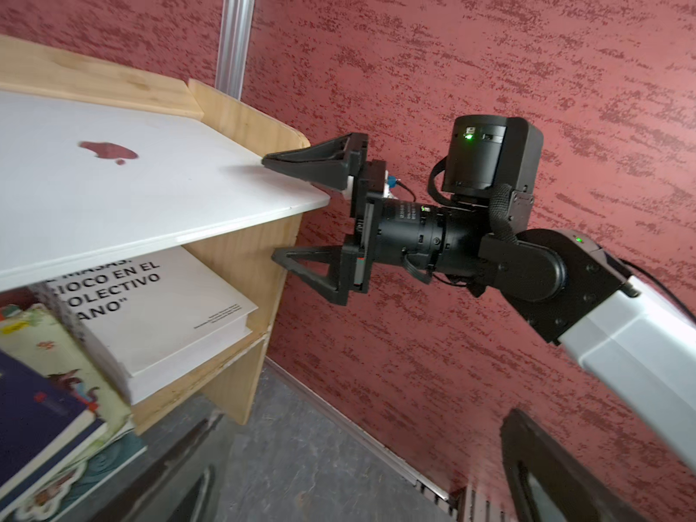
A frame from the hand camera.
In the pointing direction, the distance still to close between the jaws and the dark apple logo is 0.17 metres.
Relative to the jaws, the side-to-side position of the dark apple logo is 0.19 metres to the left.
